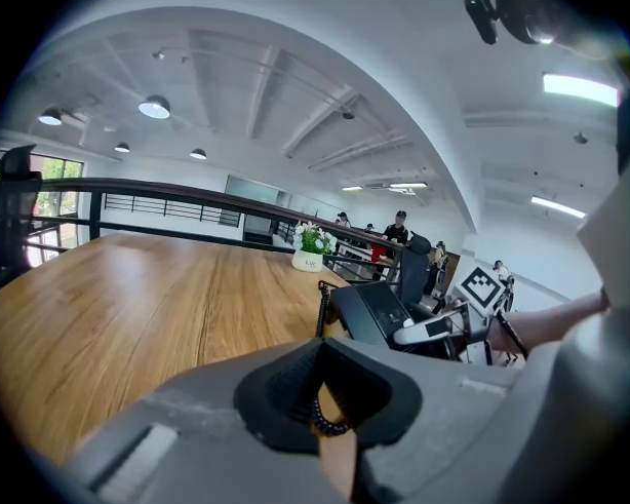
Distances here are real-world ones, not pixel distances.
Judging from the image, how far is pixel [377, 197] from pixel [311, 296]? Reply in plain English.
About 5954 millimetres.
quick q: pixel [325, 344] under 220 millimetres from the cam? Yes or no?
Yes.
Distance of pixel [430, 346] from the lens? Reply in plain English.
Close to 161 millimetres.
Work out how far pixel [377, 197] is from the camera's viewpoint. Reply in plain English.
It's 5448 millimetres away.
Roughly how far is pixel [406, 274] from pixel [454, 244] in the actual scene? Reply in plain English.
That's roughly 3837 millimetres.
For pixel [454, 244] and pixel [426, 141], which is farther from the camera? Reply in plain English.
Pixel [454, 244] lies farther out.
